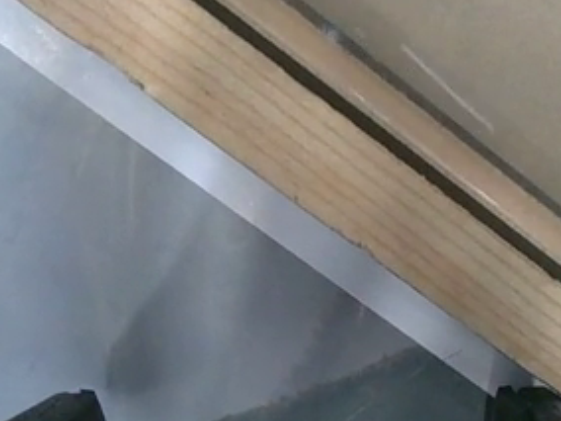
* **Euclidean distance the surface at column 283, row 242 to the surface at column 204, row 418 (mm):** 40
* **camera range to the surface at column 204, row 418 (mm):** 159
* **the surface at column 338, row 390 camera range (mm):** 152
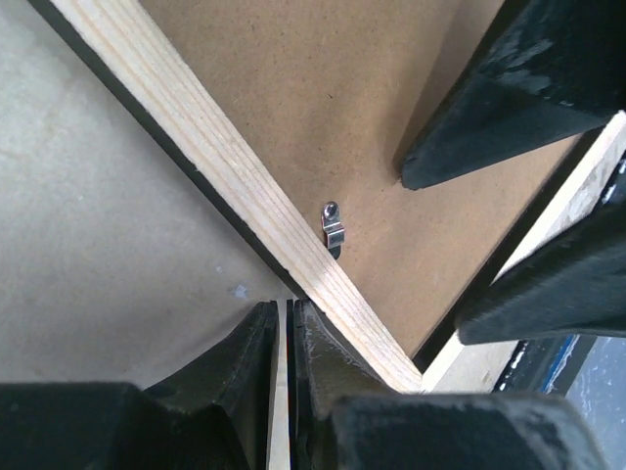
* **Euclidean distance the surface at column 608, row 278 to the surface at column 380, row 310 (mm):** 96
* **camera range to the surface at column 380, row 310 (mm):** 178
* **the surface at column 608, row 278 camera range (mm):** 92
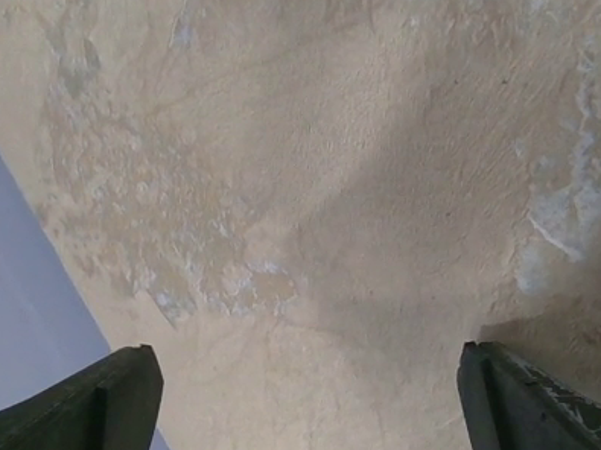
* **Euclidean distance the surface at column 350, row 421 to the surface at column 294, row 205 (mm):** 66
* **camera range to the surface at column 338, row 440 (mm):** 195
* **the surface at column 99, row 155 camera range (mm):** 224
